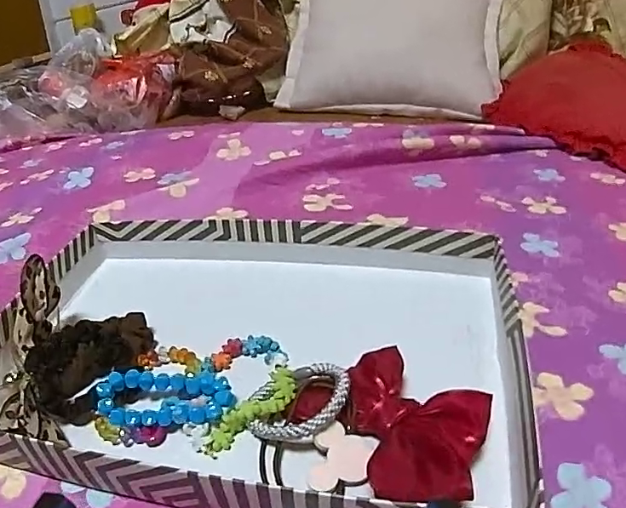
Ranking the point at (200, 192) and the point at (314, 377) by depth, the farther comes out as the point at (200, 192).
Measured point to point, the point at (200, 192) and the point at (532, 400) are 38.4cm apart.
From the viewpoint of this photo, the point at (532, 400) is 22.3cm away.
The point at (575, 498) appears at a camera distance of 21.2cm.
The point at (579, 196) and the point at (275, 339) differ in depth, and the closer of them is the point at (275, 339).
